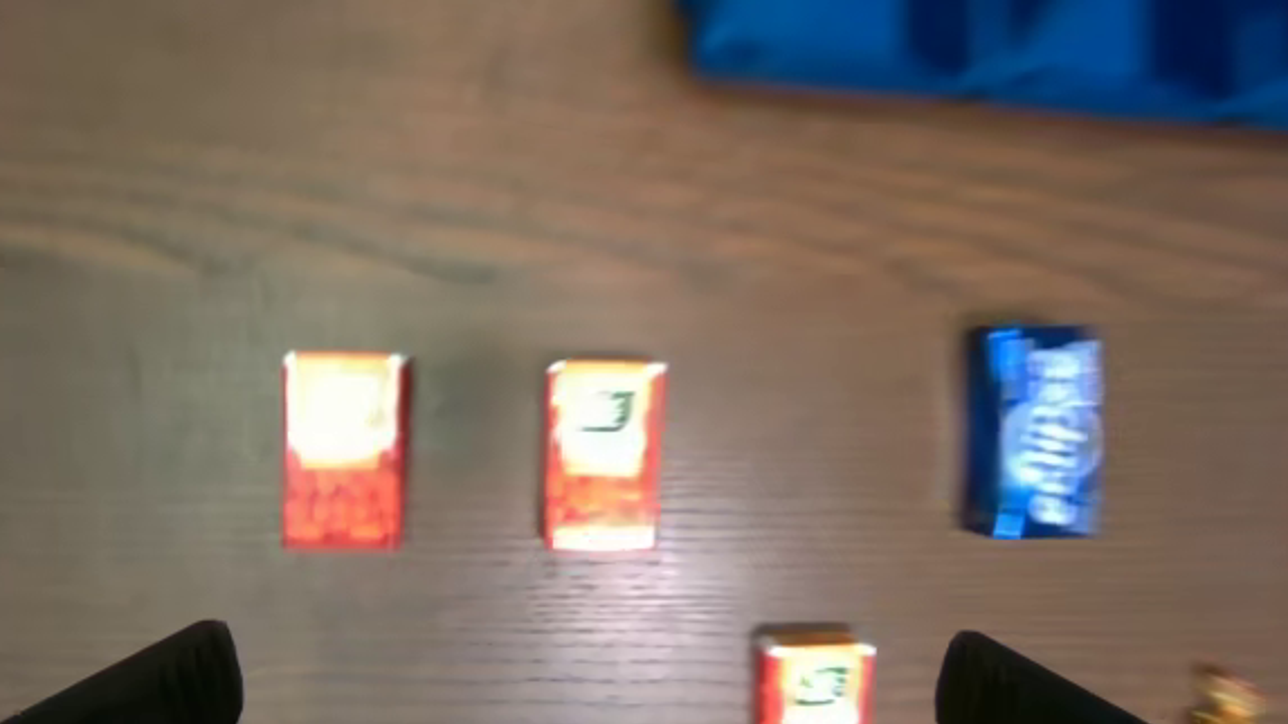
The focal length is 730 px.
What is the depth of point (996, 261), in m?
0.28
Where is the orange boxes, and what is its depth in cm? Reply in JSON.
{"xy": [345, 450], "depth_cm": 23.0}
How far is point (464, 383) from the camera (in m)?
0.25
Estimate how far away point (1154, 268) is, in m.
0.29
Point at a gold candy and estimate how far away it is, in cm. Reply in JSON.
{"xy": [1219, 709], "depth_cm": 29.6}
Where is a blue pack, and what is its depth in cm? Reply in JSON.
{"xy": [1030, 432], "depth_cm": 25.7}
